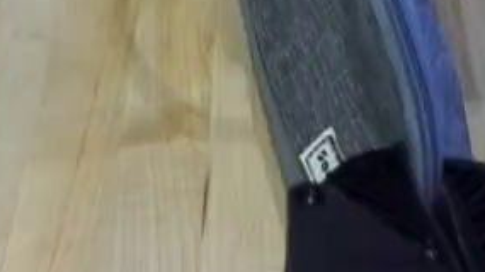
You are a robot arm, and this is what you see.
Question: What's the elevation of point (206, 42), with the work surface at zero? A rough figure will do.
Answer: It's 0cm up.

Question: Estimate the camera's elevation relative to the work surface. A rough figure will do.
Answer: The camera is at 27cm.

